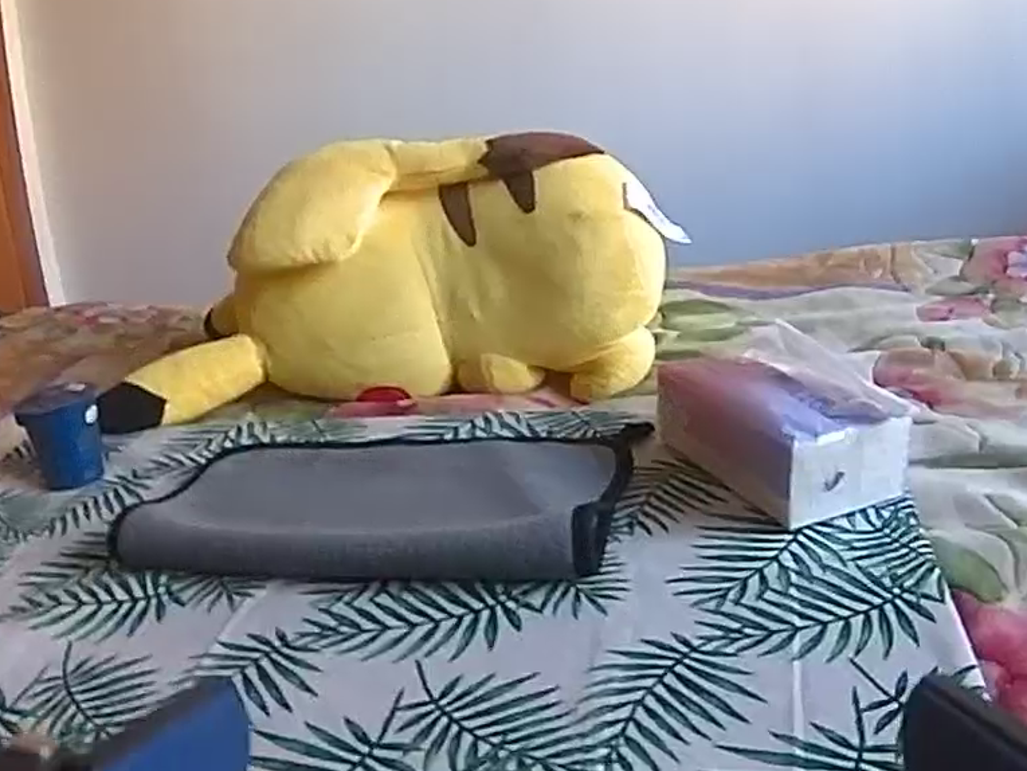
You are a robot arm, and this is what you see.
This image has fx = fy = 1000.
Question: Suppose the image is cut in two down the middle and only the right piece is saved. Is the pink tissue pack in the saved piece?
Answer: yes

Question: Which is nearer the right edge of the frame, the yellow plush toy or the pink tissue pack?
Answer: the pink tissue pack

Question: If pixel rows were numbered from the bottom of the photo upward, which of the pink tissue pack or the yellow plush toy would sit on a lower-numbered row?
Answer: the pink tissue pack

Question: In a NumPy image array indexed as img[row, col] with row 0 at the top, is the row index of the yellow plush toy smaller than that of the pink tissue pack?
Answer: yes

